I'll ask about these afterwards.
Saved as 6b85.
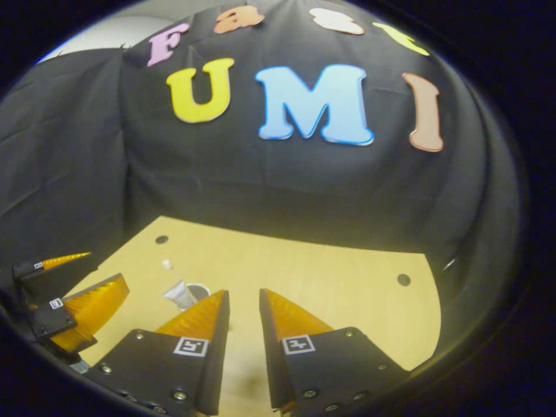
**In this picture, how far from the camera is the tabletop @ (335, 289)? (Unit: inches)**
17.7

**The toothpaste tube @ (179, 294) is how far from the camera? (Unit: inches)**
9.9

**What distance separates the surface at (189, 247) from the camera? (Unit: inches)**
22.5

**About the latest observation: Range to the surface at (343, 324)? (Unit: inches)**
13.7

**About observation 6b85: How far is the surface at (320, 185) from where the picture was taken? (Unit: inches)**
21.3

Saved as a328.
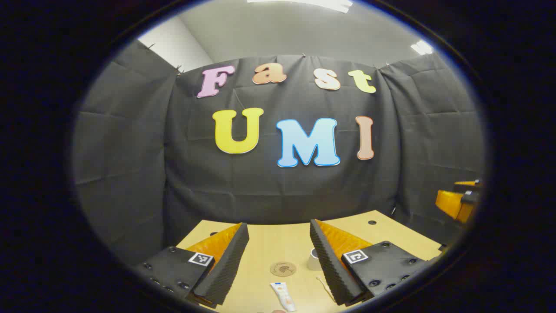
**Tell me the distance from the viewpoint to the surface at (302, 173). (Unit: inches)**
31.8

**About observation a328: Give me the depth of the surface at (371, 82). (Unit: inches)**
30.3

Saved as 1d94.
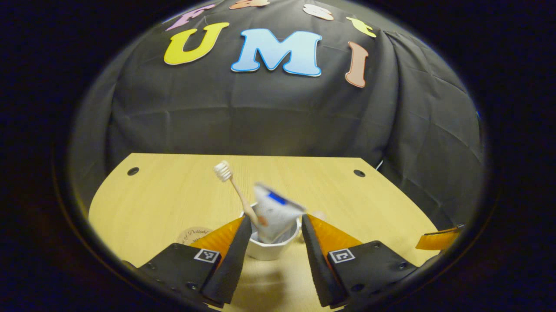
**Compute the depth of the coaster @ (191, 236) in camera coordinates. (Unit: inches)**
7.9

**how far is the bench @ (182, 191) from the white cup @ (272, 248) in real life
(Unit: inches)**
12.0

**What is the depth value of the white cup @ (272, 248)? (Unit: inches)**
5.6

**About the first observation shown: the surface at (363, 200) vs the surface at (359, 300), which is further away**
surface at (363, 200)

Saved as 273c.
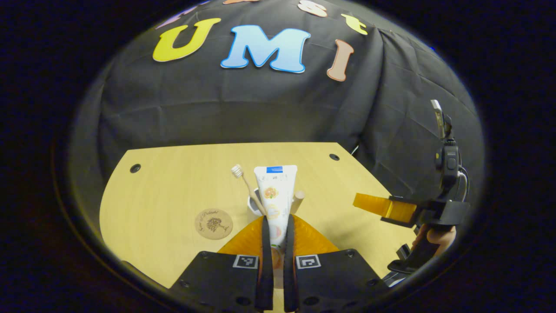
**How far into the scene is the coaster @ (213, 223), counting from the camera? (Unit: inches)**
11.3

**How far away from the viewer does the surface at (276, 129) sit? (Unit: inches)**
30.5

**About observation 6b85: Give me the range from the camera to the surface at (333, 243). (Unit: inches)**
24.5

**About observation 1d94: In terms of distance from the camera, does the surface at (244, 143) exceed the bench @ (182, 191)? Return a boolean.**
True

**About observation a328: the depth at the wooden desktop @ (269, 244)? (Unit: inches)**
22.4

